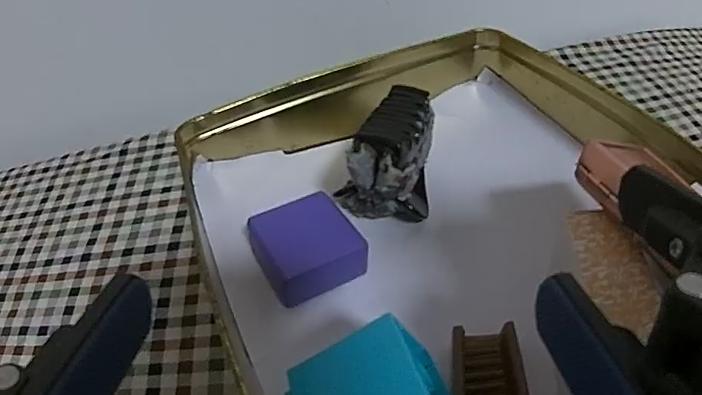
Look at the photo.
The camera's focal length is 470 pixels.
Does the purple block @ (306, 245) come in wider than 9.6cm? No.
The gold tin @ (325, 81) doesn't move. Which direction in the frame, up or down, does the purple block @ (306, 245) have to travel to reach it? Up.
